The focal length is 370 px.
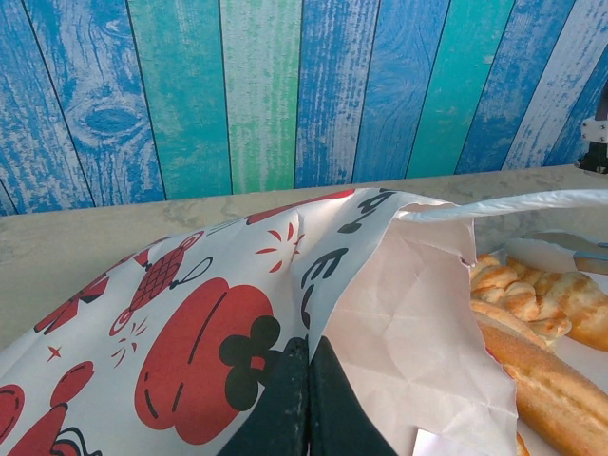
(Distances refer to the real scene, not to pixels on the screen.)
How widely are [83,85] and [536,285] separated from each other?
54.9 cm

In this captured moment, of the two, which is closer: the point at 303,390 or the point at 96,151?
the point at 303,390

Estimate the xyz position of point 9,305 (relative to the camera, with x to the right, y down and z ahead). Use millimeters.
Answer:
(-300, 78, 370)

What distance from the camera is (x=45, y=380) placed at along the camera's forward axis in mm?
172

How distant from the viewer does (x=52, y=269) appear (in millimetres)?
409

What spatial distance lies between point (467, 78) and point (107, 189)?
0.533 m

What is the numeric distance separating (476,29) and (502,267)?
32.5 cm

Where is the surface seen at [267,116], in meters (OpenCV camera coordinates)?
(-0.052, -0.151, 0.499)

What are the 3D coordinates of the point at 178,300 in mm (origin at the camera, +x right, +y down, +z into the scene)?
(-57, 32, 166)

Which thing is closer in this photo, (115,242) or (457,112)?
(115,242)

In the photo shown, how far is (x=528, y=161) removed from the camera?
66.4 cm

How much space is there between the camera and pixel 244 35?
431 millimetres

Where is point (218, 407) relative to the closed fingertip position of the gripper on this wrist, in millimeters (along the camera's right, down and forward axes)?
(-29, 26, 26)

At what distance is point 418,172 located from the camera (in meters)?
0.620

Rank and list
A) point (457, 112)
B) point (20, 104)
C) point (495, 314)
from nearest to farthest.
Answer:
point (495, 314) → point (20, 104) → point (457, 112)

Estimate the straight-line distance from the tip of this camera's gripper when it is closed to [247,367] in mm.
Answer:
40

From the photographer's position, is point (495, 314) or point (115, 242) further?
point (115, 242)

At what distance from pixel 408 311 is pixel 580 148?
2.333ft

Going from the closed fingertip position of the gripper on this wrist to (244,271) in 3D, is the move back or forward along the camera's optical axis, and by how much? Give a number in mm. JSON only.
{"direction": "forward", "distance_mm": 59}

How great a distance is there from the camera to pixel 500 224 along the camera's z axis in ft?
1.716

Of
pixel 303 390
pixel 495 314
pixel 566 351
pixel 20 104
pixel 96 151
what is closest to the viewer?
pixel 303 390

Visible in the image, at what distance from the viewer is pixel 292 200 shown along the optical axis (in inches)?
20.98

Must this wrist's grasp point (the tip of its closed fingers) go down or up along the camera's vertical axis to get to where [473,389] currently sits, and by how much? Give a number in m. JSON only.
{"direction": "down", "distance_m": 0.042}

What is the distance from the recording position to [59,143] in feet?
1.484

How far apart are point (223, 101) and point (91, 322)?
351mm

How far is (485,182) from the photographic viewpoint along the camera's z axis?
1.988ft

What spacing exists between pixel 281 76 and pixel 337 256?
0.402 meters
